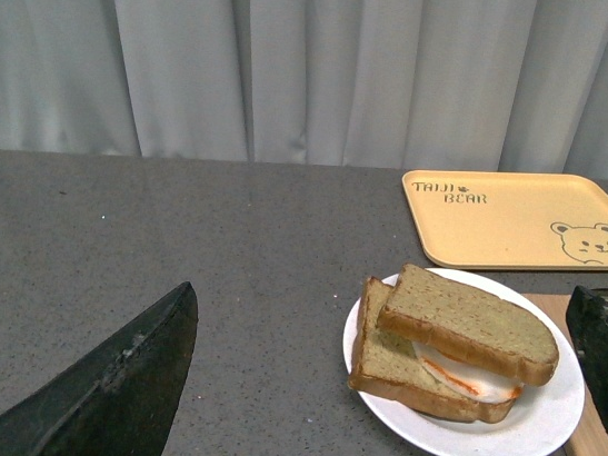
measured fingertip distance to the plate at (544, 417) (millimeters)	319
